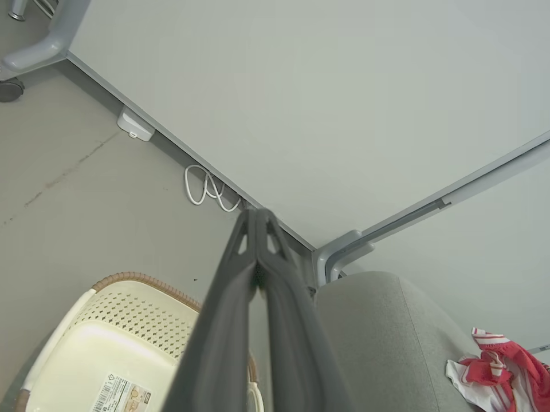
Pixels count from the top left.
Of the spot at column 287, row 97 and the spot at column 367, row 356, the more remote from the camera is the spot at column 287, row 97.
The camera sees the spot at column 138, row 236 at a depth of 23.3 in.
Measured from the camera, the farther of the spot at column 23, row 18 and the spot at column 478, row 232 is the spot at column 478, row 232.
The z-distance from the camera to the spot at column 531, row 118 is 25.5 in.
Measured from the camera, the spot at column 344, row 119 is 26.8 in away.
In the real scene, the spot at column 367, row 356 and the spot at column 344, row 119 are separated by 20.5 in, point to point.
